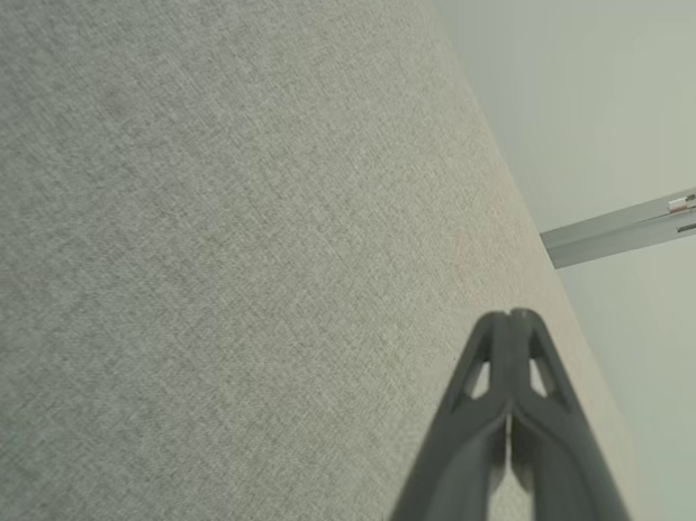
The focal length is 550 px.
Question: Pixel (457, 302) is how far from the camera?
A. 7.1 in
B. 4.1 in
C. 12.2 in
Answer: C.

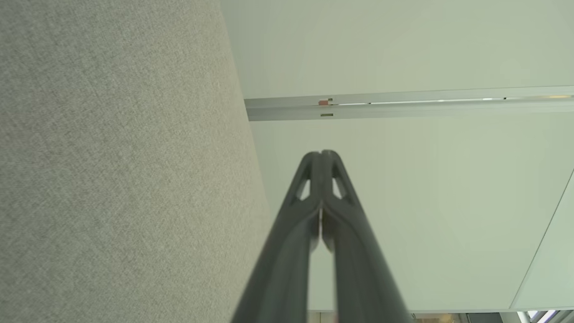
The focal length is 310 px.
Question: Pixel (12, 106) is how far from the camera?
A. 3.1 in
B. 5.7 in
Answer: B.

